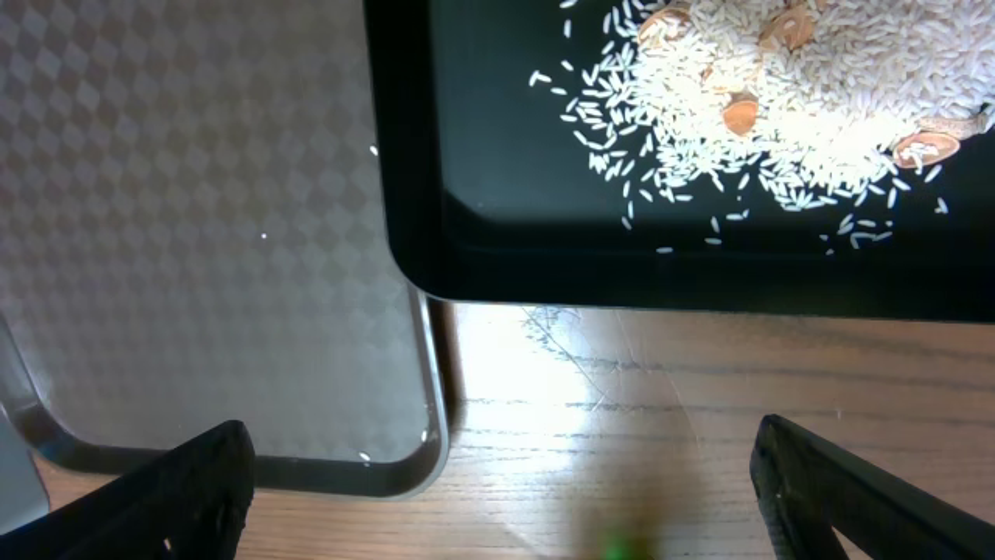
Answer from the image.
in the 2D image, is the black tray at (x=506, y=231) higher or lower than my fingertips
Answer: Higher
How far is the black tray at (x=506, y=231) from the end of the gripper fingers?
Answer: Roughly 14.1 centimeters
